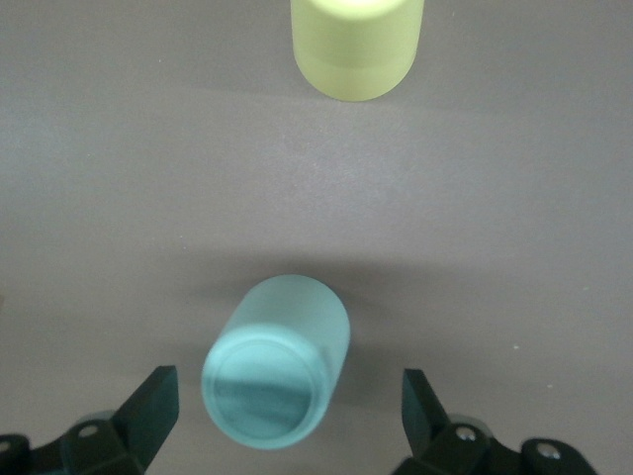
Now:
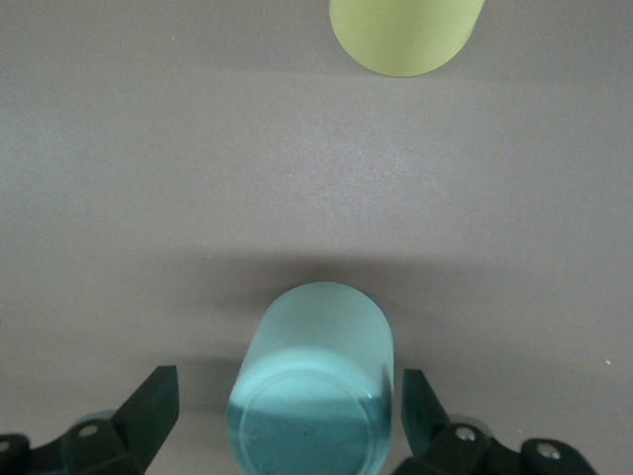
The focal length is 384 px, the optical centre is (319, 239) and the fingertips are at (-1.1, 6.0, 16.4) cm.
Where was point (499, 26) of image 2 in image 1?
[434, 62]
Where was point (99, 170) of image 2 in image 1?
[93, 171]
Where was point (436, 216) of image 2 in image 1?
[377, 220]
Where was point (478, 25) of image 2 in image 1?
[416, 60]
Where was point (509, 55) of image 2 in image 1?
[442, 87]
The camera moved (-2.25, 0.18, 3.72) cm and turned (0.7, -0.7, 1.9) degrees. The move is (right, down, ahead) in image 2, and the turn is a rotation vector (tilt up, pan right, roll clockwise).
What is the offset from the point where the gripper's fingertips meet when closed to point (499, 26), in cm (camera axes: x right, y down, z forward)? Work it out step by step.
In image 1: (434, 62)
Lens distortion: small
Corrected for the turn = (434, 62) rotated by (-0.7, 0.7, -1.9) degrees = (433, 63)
Parallax in x = 433 − 499 = -66 px
Pixels from centre = 433 − 319 = 114 px
Depth = (focal length × move right − pixels from centre × move ahead) / parallax = (384 × (-2.25) − 114 × 3.72) / (-66) = (-864 − 424.08) / (-66) = -1288.08 / (-66) = 19.5 cm
Right of the camera ≈ 9.3 cm
Down from the camera ≈ -11.0 cm
From the fingertips = (right, down, depth) − fingertips = (9.3, -11.0, 19.5) − (-1.1, 6.0, 16.4) = (10.4, -17.0, 3.1) cm
If I closed now, would that point be between the fingertips? no
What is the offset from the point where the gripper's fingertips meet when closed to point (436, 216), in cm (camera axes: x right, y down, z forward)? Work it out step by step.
In image 1: (377, 220)
Lens distortion: small
Corrected for the turn = (377, 220) rotated by (-0.7, 0.7, -1.9) degrees = (381, 223)
Parallax in x = 381 − 436 = -55 px
Pixels from centre = 381 − 319 = 62 px
Depth = (focal length × move right − pixels from centre × move ahead) / parallax = (384 × (-2.25) − 62 × 3.72) / (-55) = (-864 − 230.64) / (-55) = -1094.64 / (-55) = 19.9 cm
Right of the camera = (x − centre x) × depth / focal length = (436 − 319) × 19.9 / 384 = 6.1 cm
Down from the camera = (y − centre y) × depth / focal length = (216 − 239) × 19.9 / 384 = -1.2 cm
From the fingertips = (right, down, depth) − fingertips = (6.1, -1.2, 19.9) − (-1.1, 6.0, 16.4) = (7.2, -7.2, 3.5) cm
If I closed now, would that point be between the fingertips? no
